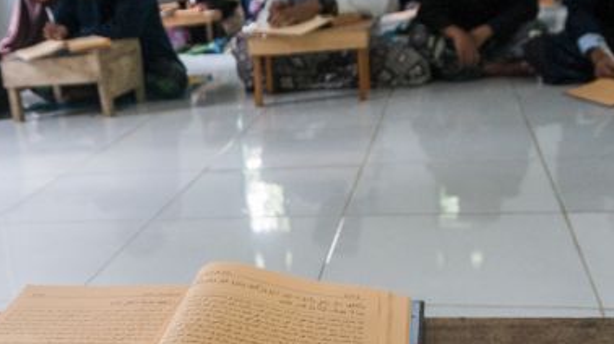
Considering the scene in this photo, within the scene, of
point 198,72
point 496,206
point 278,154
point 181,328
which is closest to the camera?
point 181,328

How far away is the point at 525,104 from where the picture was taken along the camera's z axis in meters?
2.85

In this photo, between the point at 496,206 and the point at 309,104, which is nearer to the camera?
the point at 496,206

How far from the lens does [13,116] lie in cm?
337

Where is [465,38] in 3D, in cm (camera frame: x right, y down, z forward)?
(74, -64, 340)

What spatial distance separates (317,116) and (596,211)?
1474 millimetres

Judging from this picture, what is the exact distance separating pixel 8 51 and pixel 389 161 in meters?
3.05

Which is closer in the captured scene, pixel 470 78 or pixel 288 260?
pixel 288 260

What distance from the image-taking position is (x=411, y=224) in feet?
5.26

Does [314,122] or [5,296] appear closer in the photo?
[5,296]

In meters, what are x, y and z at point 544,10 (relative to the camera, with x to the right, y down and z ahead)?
(1.88, -1.29, 5.76)

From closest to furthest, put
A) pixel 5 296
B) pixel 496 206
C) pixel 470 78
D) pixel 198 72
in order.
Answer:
pixel 5 296 < pixel 496 206 < pixel 470 78 < pixel 198 72

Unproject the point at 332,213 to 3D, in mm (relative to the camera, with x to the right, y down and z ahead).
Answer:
(59, 100, 1716)

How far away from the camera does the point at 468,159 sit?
2115 millimetres

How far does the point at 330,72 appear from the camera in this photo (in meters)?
3.54

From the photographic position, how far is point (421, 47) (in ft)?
11.4

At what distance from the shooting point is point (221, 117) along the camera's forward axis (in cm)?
305

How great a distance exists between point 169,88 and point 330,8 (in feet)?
3.09

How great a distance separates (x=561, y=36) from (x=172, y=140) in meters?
1.77

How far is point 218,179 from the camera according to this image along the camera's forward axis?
2.08 metres

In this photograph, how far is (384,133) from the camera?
2.52m

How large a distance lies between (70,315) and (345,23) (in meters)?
2.72

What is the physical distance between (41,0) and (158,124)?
176 cm
